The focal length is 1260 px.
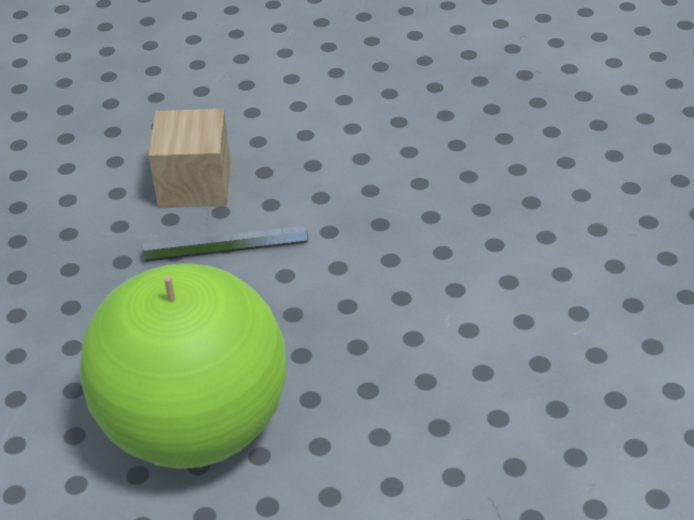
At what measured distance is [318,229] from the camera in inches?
20.98

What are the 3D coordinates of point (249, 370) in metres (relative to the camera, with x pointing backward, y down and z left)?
(-0.413, 0.036, 0.032)

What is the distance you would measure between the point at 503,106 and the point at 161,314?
240 millimetres

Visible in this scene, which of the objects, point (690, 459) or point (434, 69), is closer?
point (690, 459)

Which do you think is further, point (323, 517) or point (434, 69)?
point (434, 69)

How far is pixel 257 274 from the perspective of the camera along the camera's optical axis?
0.515 m

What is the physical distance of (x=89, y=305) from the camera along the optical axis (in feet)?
1.658

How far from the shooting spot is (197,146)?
0.527m

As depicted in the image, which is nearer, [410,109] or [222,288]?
[222,288]

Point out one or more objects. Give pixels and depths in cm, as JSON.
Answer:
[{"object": "block", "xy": [190, 158], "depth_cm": 52.6}]

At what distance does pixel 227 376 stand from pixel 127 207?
0.162 meters

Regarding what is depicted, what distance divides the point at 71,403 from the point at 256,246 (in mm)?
103

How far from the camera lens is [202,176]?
0.533 m

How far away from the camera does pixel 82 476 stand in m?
0.446

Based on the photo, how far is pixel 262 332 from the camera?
0.421 metres

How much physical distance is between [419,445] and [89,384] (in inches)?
4.72

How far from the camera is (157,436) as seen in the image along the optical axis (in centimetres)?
41.0

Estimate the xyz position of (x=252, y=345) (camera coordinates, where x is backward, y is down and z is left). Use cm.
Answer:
(-41.5, 2.8, 3.1)
